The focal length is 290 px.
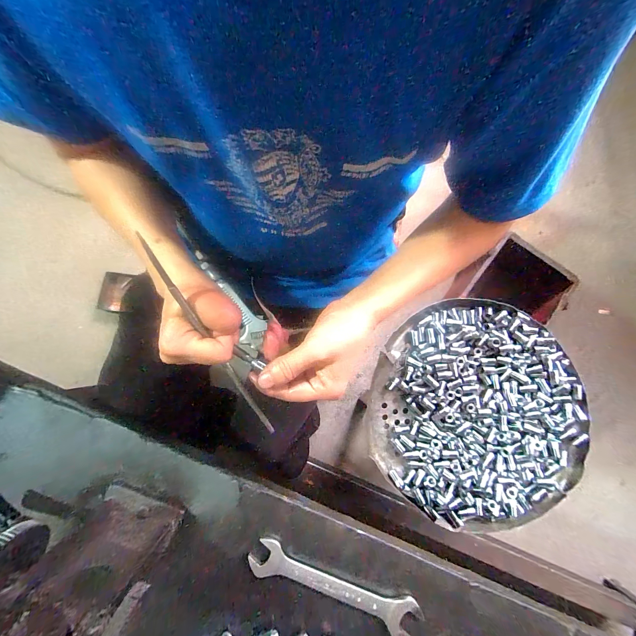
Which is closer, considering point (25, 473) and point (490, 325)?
point (25, 473)

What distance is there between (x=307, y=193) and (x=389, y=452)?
453mm

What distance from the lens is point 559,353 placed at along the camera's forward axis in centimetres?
52.0

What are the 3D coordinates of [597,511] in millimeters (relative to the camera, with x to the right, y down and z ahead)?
(889, 613, 906)

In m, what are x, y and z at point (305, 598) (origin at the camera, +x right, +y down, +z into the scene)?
(-0.012, 0.280, 0.286)

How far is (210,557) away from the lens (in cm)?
29.1

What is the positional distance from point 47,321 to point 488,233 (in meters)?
1.215

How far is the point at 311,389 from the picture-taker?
0.249 metres

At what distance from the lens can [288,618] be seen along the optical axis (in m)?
0.280

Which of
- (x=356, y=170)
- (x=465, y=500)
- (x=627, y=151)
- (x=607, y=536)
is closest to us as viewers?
(x=356, y=170)

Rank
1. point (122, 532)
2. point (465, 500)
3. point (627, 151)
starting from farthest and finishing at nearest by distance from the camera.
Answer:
point (627, 151) > point (465, 500) > point (122, 532)

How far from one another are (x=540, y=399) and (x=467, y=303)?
0.211m

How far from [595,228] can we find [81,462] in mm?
1750

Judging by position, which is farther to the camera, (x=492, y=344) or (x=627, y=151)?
(x=627, y=151)

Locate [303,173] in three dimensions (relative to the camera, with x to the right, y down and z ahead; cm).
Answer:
(-1.1, -11.7, 23.3)

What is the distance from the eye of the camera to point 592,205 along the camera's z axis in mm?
1177

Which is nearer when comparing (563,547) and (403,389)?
(403,389)

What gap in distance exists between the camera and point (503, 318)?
20.71 inches

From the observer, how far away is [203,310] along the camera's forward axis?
0.747 ft

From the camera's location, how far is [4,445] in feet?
1.016

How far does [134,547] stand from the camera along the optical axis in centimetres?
27.8

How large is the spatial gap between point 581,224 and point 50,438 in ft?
5.793

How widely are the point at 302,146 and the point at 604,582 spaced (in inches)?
54.03
